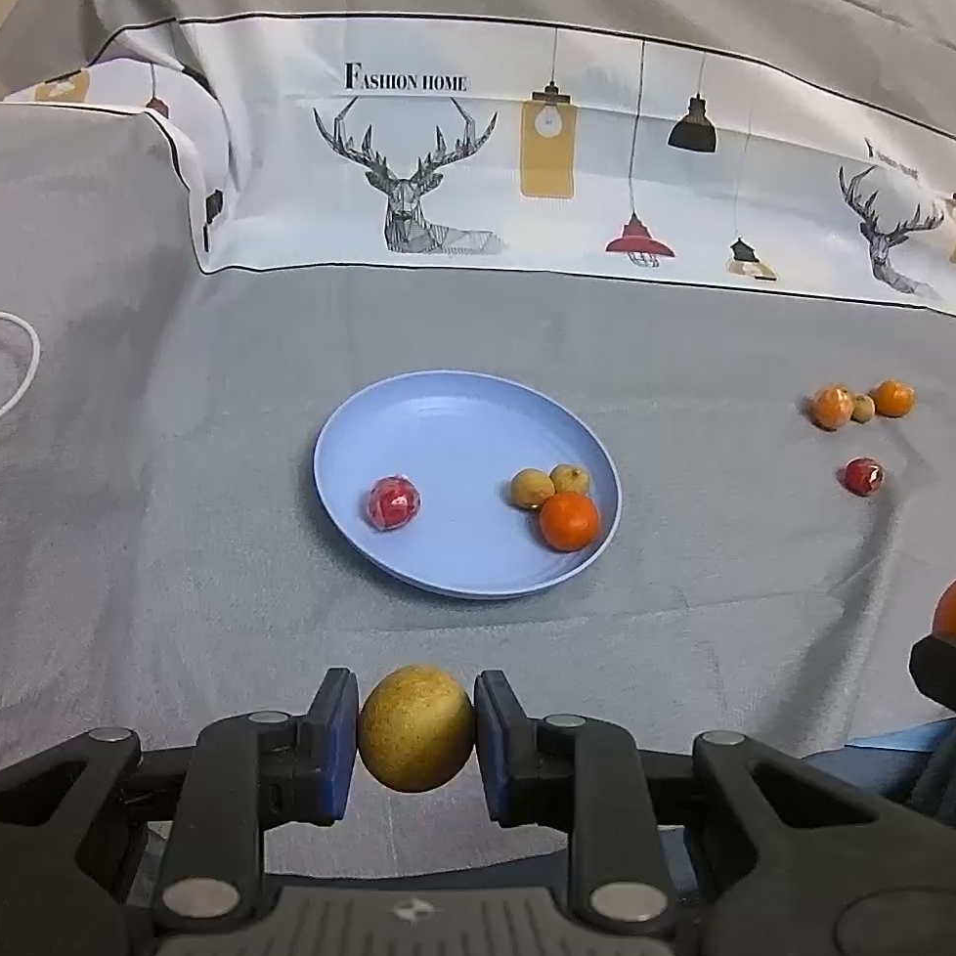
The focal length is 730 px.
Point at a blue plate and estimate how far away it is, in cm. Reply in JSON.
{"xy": [441, 425], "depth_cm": 52.6}
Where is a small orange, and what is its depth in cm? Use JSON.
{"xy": [569, 519], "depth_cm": 45.4}
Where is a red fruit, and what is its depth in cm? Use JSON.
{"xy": [863, 475], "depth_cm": 52.6}
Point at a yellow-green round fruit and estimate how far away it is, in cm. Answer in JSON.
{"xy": [414, 740], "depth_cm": 12.5}
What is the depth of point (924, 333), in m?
0.717
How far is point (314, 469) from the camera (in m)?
0.455
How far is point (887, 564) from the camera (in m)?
0.452
